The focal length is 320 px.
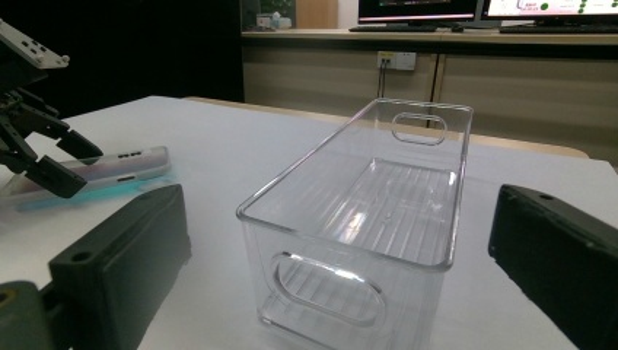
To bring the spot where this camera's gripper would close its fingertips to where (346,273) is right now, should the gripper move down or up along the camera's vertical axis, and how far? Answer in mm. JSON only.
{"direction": "down", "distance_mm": 33}

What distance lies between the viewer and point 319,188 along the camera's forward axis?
241 mm

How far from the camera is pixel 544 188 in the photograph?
1.024ft

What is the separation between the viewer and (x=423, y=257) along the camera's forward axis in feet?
0.76

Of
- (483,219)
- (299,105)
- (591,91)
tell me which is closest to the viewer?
(483,219)

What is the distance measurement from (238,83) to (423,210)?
1.33 meters

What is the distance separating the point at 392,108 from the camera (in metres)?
0.35

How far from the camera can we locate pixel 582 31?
46.48 inches

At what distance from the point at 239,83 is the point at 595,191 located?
1377mm

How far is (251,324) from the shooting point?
185 millimetres

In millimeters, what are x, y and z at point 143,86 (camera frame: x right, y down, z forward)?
(-554, -300, 1062)

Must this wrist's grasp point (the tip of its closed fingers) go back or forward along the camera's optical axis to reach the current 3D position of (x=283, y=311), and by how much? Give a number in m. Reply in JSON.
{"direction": "forward", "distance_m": 0.064}

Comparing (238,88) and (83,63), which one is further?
(238,88)

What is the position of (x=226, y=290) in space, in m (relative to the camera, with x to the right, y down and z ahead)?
(-0.053, 0.076, 0.208)

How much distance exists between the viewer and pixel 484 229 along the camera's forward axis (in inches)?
10.14

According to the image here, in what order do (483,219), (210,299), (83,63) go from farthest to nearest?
(83,63) → (483,219) → (210,299)

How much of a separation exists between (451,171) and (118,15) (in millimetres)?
1047

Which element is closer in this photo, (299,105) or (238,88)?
(238,88)

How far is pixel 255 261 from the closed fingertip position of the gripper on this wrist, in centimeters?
7.0

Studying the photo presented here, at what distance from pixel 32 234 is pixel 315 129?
13.56 inches

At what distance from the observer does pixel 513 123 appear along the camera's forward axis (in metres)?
1.36

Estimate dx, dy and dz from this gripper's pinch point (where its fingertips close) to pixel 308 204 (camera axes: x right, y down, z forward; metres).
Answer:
(-0.009, 0.013, 0.115)

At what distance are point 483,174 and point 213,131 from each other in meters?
0.37

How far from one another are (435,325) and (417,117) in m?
0.22

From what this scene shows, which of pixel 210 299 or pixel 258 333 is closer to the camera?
pixel 258 333

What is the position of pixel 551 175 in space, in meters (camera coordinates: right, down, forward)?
(0.260, 0.000, 0.335)

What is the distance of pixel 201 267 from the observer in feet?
0.75
